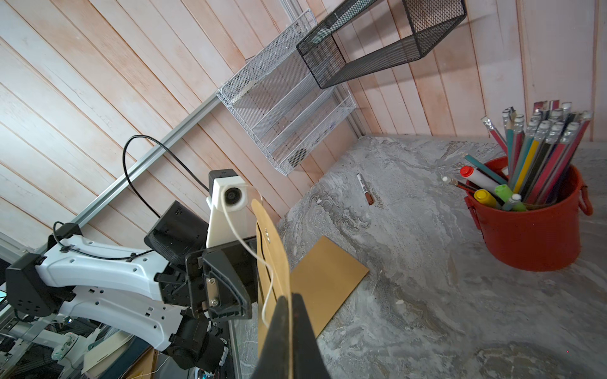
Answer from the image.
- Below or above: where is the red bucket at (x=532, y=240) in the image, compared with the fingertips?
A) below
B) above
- B
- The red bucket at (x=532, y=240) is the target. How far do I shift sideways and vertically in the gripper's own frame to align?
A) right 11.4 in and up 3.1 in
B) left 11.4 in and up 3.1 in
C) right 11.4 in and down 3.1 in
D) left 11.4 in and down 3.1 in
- C
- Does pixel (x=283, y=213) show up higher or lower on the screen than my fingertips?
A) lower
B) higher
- B
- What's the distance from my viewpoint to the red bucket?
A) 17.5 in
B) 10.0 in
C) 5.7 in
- B
